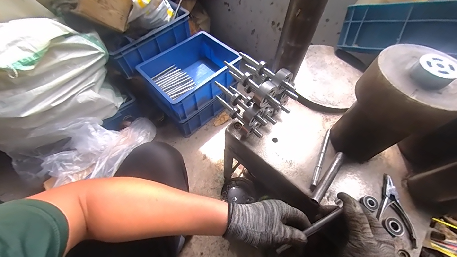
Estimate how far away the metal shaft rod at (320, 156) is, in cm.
45.6
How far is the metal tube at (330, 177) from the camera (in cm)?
42.8
